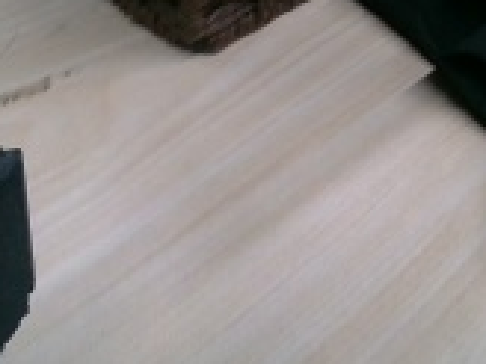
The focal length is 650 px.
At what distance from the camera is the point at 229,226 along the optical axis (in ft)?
0.584

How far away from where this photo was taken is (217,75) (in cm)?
21.6

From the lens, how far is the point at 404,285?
0.169m

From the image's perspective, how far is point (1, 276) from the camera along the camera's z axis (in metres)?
0.086

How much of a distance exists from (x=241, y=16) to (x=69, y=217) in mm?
92

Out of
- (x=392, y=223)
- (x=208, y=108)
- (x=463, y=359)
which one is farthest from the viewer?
(x=208, y=108)

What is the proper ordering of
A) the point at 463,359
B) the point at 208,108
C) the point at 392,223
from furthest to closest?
1. the point at 208,108
2. the point at 392,223
3. the point at 463,359

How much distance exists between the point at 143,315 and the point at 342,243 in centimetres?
5.6

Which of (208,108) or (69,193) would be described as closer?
(69,193)

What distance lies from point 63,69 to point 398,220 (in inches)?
4.71

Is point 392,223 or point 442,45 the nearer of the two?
point 392,223

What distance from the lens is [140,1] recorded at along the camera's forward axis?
0.223 m

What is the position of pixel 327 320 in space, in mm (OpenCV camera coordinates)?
(21, 34, 161)

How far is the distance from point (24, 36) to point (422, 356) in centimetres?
16.6

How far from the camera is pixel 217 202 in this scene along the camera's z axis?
7.20 inches

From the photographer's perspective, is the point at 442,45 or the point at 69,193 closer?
the point at 69,193

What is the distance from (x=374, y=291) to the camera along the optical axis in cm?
16.7

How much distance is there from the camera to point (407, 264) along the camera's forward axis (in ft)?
0.566

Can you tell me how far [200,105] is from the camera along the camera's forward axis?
0.207 meters

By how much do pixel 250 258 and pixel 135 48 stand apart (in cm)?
9.3

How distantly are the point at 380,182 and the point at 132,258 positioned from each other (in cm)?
7.5

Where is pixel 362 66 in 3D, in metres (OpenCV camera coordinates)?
(0.042, -0.040, 0.222)

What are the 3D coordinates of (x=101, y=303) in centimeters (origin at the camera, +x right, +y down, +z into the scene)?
(-3.5, 3.0, 16.2)
